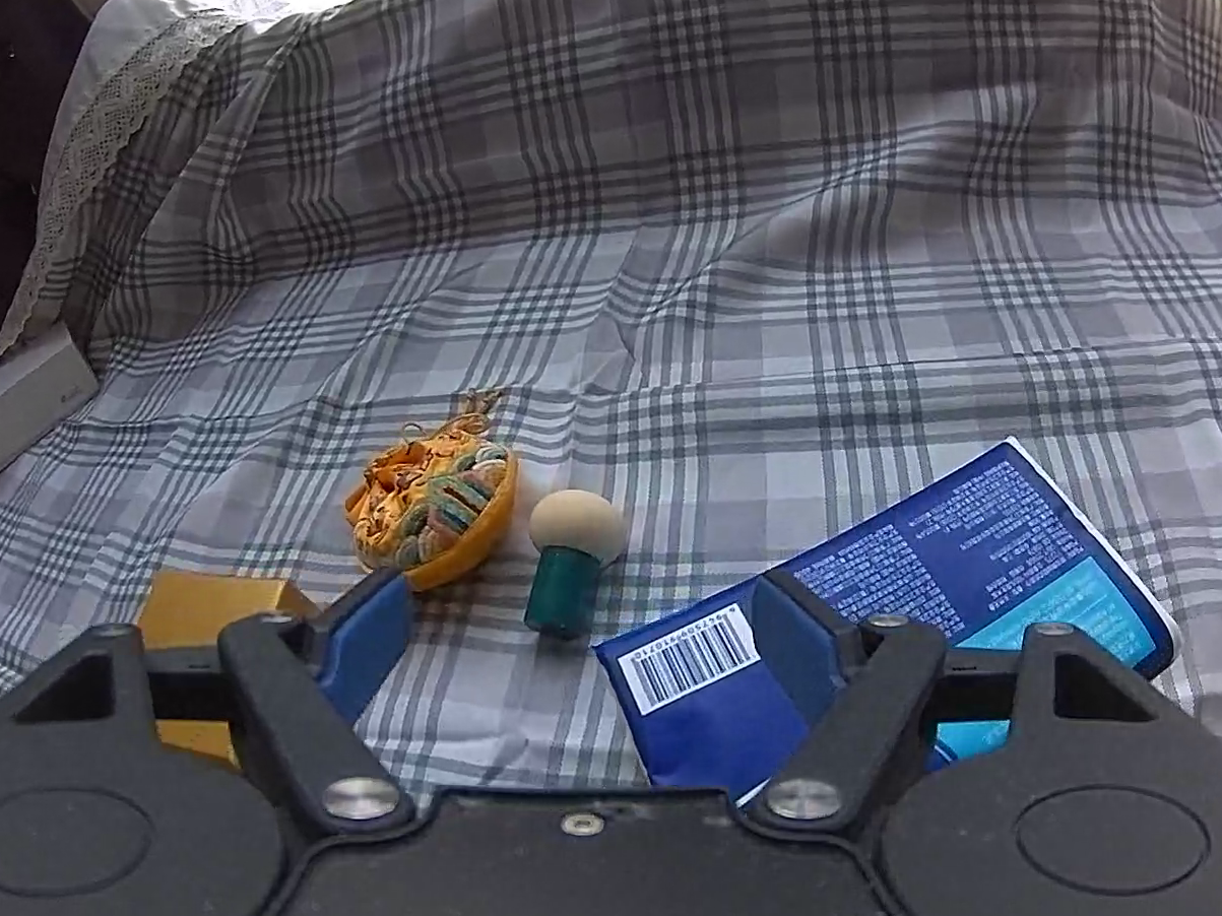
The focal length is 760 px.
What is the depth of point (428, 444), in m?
0.326
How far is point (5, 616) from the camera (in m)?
0.377
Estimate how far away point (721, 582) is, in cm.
29.7
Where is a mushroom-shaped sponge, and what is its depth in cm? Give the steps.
Pixel: (576, 533)
Opposite edges: (572, 637), (580, 490)
Size in the image = sqrt((580 - 572)^2 + (637 - 490)^2) = 147 px
Actual size: about 5.8 cm
Depth = focal length * actual size / size in the image = 760 * 5.8 / 147 = 30.0 cm
